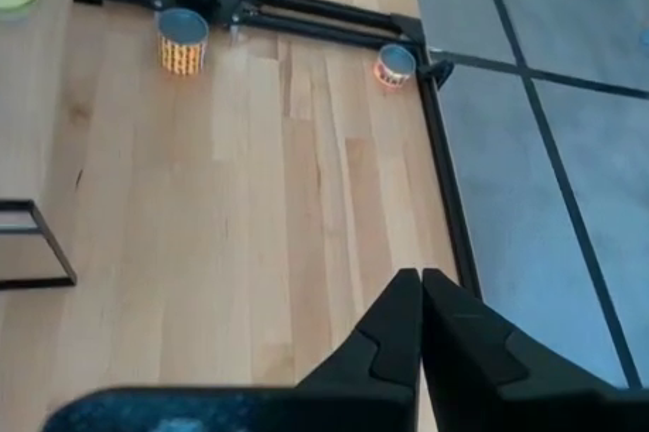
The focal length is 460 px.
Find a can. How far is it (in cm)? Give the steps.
Position in the image: (184, 30)
Endpoints: (183, 9), (183, 74)
Size in pixels = 74 − 9 = 65 px
Actual size ≈ 8.4 cm
Distance from the camera = focal length × actual size ÷ size in pixels = 460 × 8.4 ÷ 65 = 59.4 cm
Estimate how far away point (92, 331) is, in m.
0.46
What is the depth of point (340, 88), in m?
0.73
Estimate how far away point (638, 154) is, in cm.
245.2
